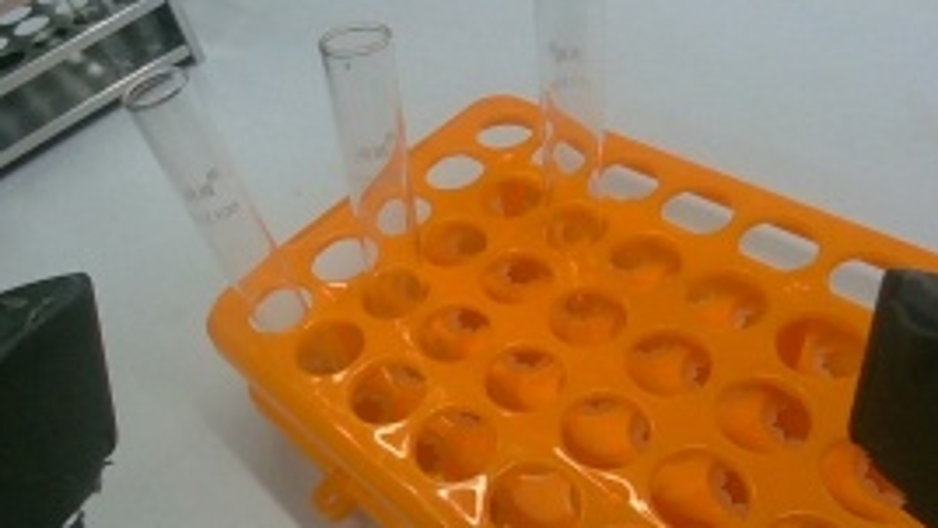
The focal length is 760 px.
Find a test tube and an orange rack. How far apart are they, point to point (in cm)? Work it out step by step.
Test tube: pixel (358, 50), depth ≈ 15.2 cm
Orange rack: pixel (568, 400), depth ≈ 16.5 cm
Offset in the image plane ≈ 8.4 cm
Depth offset = 16.5 − 15.2 = 1.3 cm
Total distance = √(offset in the image plane² + depth offset²) = √(8.4² + 1.3²) = 8.5 cm
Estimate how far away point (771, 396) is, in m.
0.159
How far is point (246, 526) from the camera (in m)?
0.218
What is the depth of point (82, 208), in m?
0.344
